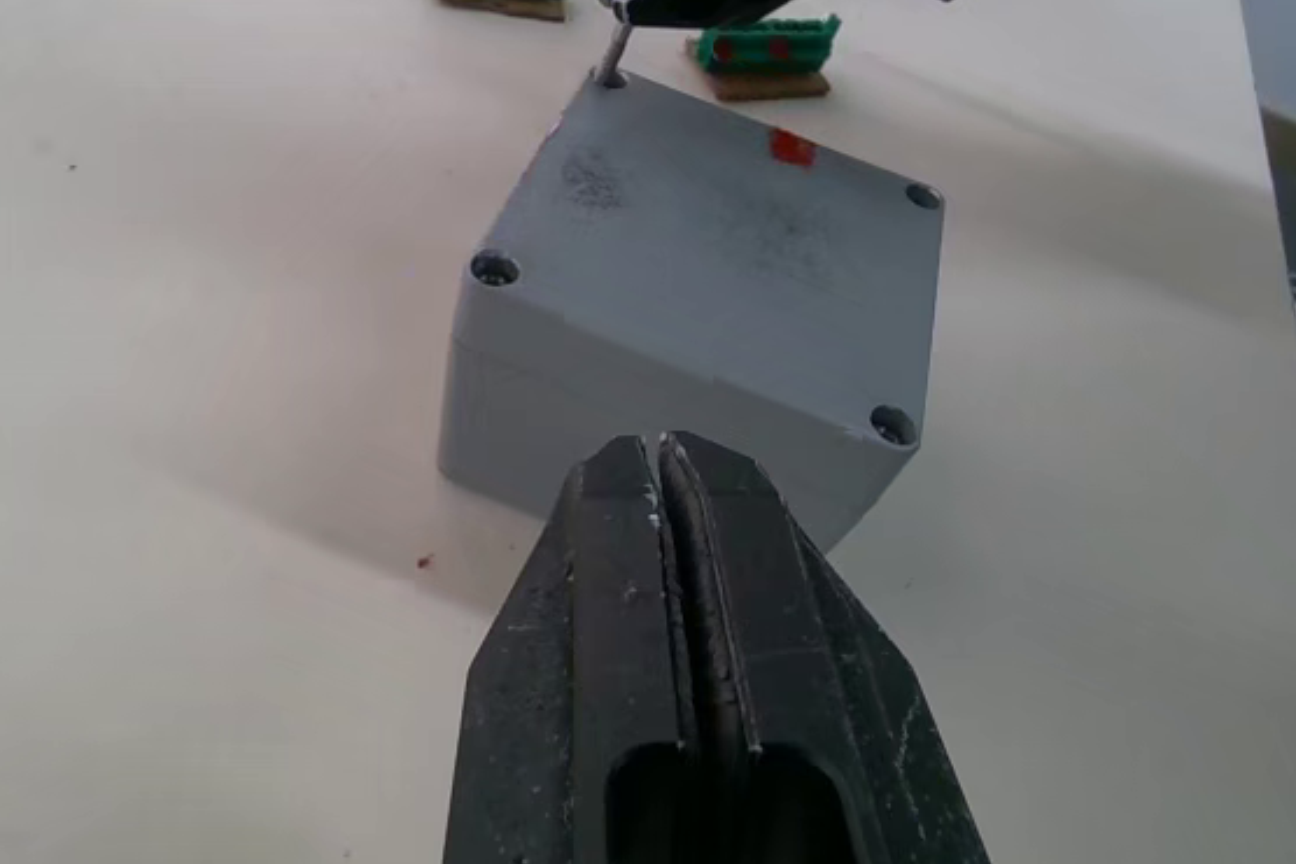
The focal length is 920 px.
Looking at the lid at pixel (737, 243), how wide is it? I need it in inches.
2.7in.

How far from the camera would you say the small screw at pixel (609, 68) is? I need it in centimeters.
15.6cm.

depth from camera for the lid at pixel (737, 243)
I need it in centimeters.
14.7cm.

